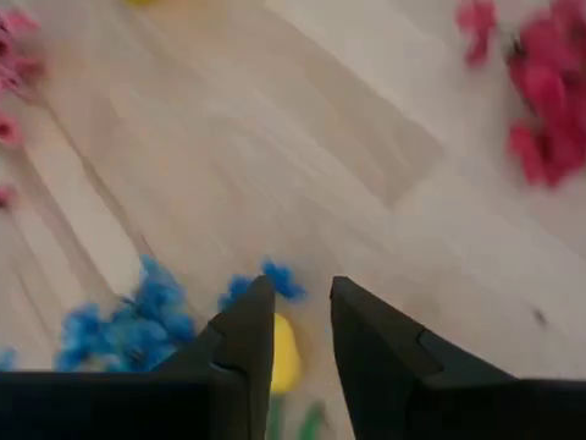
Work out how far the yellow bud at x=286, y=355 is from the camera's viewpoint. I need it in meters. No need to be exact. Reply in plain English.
It's roughly 0.22m from the lens.

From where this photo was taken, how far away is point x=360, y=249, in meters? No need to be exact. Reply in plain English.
I'd say 0.24m.

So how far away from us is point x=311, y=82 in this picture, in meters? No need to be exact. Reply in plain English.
That's 0.27m.

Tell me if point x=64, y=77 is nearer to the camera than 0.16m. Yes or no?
no

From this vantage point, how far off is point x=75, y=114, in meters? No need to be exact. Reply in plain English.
Maybe 0.34m.

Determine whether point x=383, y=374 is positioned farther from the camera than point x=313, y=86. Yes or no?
no

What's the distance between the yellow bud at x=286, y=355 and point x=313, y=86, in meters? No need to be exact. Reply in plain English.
It's about 0.17m.

